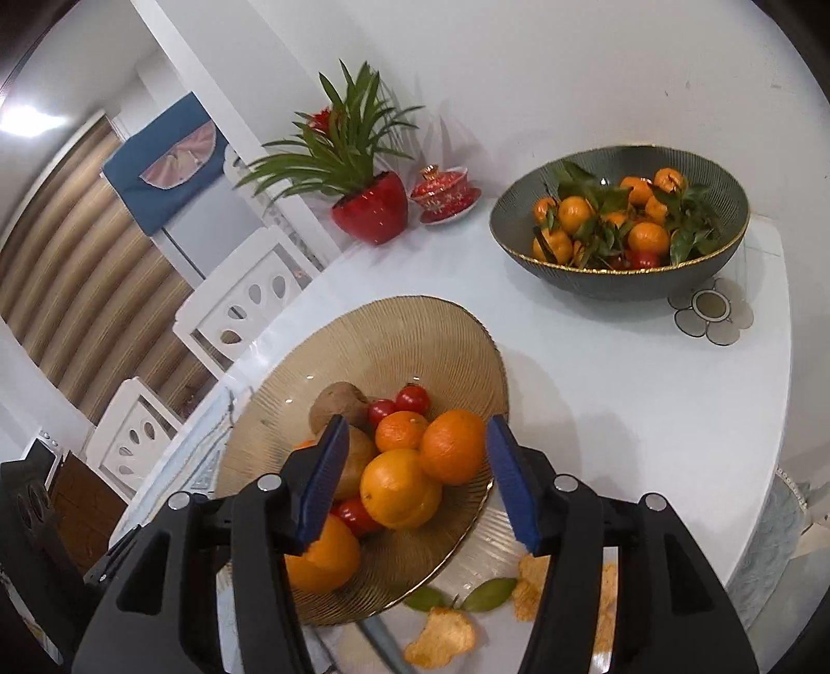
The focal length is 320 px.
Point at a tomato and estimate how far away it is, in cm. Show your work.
Position in the image: (413, 398)
Opposite edges: (397, 395), (430, 402)
Apparent size = sqrt((430 - 397)^2 + (402 - 395)^2) = 34 px
Actual size: about 2.7 cm
Distance = focal length * actual size / apparent size = 320 * 2.7 / 34 = 25.4 cm
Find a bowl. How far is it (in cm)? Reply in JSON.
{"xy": [511, 221], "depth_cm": 31.5}
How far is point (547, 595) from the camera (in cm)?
4.3
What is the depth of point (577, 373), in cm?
22.6
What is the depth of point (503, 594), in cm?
14.0
